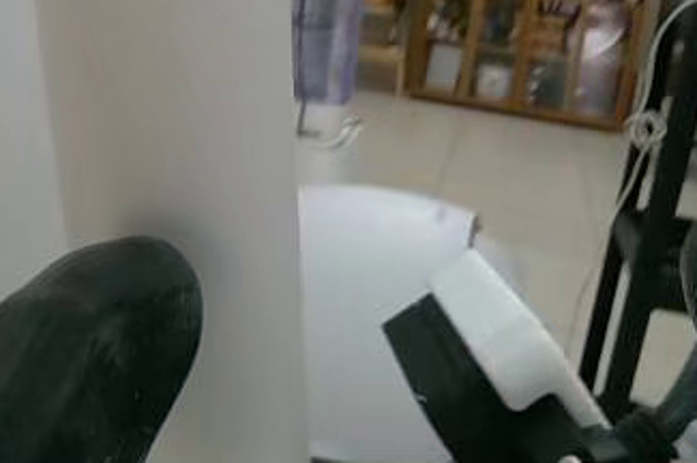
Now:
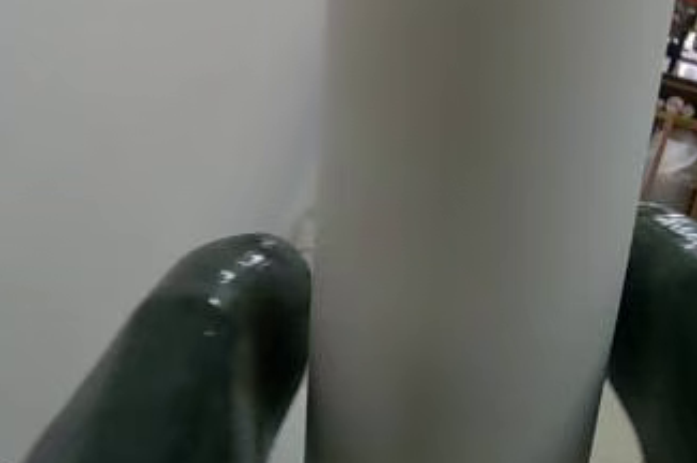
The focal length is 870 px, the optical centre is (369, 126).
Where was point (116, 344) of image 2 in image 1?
on the gripper
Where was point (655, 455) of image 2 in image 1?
on the gripper
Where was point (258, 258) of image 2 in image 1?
on the gripper
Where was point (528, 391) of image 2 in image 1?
moved
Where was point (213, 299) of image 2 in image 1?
on the gripper
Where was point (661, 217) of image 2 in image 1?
on the gripper
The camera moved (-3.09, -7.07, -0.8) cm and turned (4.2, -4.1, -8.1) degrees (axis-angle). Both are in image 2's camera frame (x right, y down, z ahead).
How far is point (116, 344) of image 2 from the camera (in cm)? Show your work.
Match in image 1: it moves with the camera, so can't triangulate
Depth: about 7.2 cm
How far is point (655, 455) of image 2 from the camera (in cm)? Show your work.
Match in image 1: it moves with the camera, so can't triangulate
Depth: about 7.8 cm
